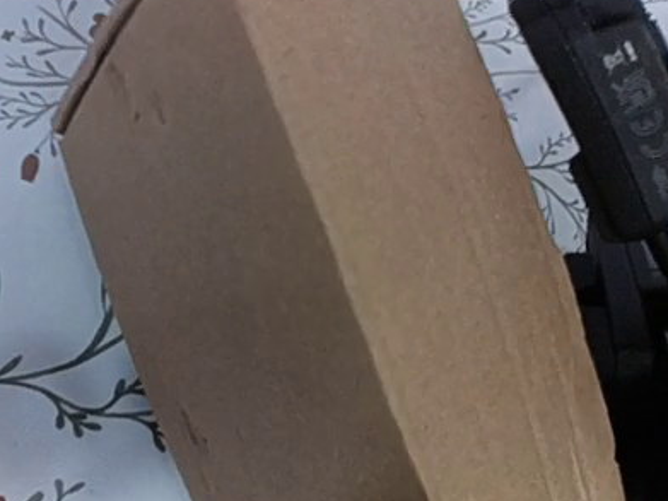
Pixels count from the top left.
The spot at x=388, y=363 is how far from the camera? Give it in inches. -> Around 2.8 inches.
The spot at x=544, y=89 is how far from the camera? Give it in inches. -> Around 8.6 inches.
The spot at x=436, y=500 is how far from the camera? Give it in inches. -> Around 2.8 inches.
